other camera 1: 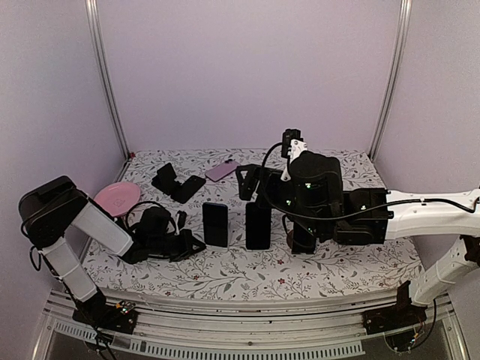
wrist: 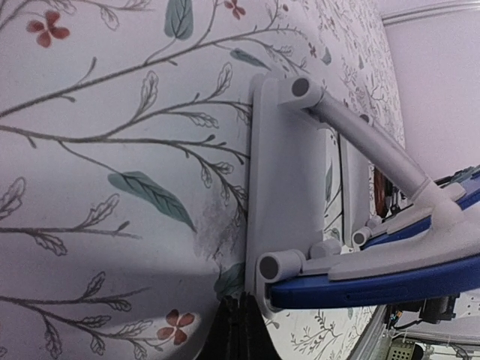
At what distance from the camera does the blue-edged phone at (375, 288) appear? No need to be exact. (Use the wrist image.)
6 centimeters
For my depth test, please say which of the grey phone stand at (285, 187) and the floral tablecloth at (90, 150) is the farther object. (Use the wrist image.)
The grey phone stand
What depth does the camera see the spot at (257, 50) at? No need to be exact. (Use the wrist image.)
12 centimeters
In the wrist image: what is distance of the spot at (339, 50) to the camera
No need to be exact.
22 centimeters
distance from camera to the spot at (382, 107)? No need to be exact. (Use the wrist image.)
36 centimeters
